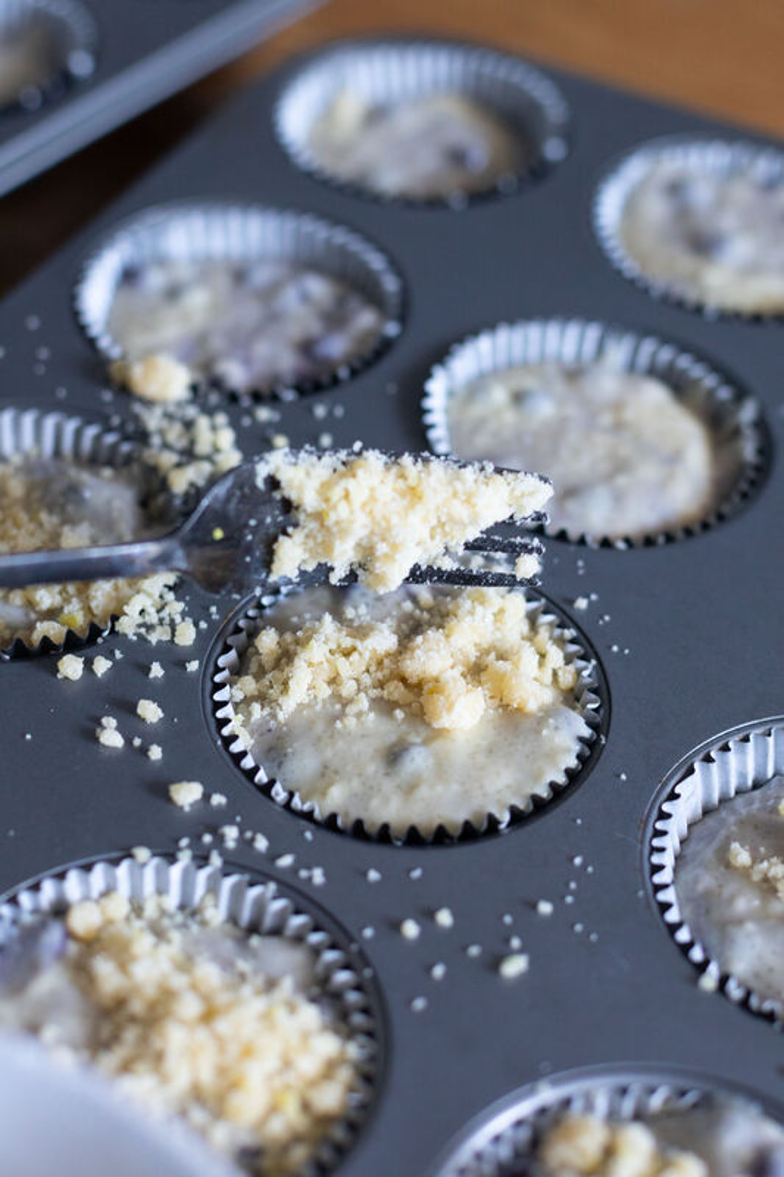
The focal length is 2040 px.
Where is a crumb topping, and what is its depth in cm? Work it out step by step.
Pixel: (408, 662)
Edge pixels: (234, 680), (561, 651)
Apparent size = sqrt((561 - 234)^2 + (680 - 651)^2) = 328 px
Physical size ≈ 5.8 cm
Distance from the camera = focal length * physical size / apparent size = 2040 * 5.8 / 328 = 36.1 cm
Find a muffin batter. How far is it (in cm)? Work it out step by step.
Pixel: (408, 705)
Edge pixels: (231, 690), (584, 720)
Apparent size = sqrt((584 - 231)^2 + (720 - 690)^2) = 354 px
Physical size ≈ 6.2 cm
Distance from the camera = focal length * physical size / apparent size = 2040 * 6.2 / 354 = 35.7 cm
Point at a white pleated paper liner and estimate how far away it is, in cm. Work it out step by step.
Pixel: (383, 831)
Edge pixels: (215, 723), (606, 731)
Apparent size = sqrt((606 - 215)^2 + (731 - 723)^2) = 391 px
Physical size ≈ 6.9 cm
Distance from the camera = focal length * physical size / apparent size = 2040 * 6.9 / 391 = 36.0 cm
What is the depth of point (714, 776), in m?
0.356
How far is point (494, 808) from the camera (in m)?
0.345
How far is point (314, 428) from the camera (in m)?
0.408
